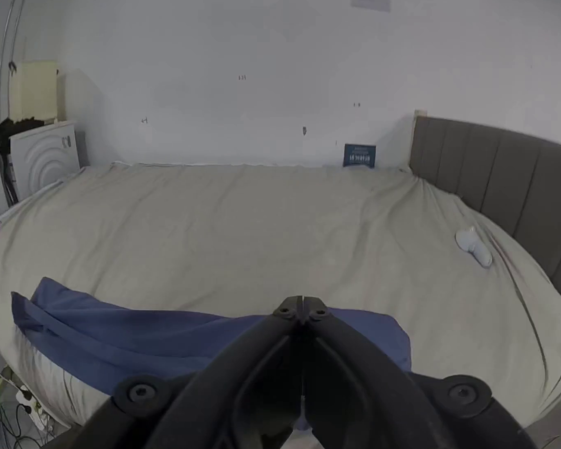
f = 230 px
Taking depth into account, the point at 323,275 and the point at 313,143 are 92.2 cm apart.
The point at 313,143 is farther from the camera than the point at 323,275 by 75.3 cm.
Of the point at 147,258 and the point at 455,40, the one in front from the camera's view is the point at 147,258.
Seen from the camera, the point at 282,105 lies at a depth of 109.8 cm.
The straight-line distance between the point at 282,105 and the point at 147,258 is 98.6 cm.
